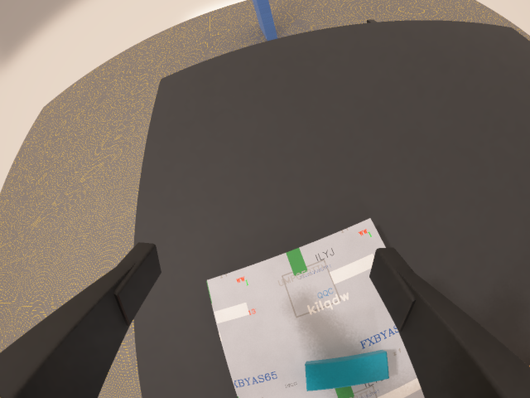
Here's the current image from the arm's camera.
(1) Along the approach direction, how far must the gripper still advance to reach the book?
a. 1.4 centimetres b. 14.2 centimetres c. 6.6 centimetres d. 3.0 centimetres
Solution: d
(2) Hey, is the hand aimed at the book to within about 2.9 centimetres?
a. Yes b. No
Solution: b
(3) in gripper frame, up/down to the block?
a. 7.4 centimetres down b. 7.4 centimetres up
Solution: a
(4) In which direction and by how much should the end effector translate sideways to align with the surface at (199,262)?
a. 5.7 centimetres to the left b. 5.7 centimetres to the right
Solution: a
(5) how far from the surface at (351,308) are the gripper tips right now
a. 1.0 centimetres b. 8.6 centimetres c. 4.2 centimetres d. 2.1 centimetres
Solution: b
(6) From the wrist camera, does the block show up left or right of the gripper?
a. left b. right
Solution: b
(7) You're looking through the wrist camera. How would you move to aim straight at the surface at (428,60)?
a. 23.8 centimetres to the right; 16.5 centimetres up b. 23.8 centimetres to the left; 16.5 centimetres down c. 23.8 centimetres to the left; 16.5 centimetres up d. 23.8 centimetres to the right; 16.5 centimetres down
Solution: a
